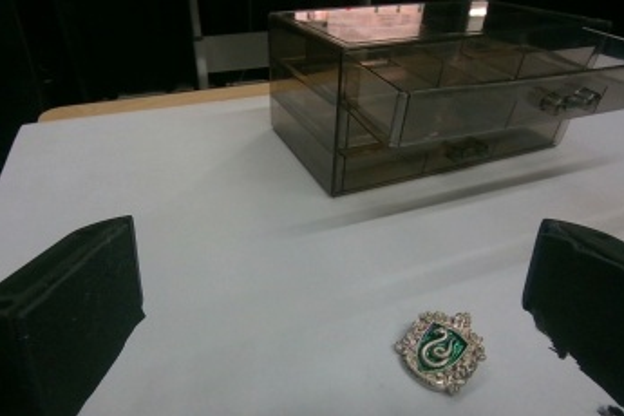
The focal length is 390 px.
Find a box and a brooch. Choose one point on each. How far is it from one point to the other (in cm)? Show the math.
Box: pixel (418, 100), depth ≈ 19.2 cm
Brooch: pixel (440, 349), depth ≈ 17.9 cm
Gap in the image plane ≈ 11.8 cm
Depth gap = 19.2 − 17.9 = 1.3 cm
Total distance = √(gap in the image plane² + depth gap²) = √(11.8² + 1.3²) = 11.9 cm
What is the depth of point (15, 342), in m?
0.055
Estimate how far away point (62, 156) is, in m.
0.341
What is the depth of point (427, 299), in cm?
21.8
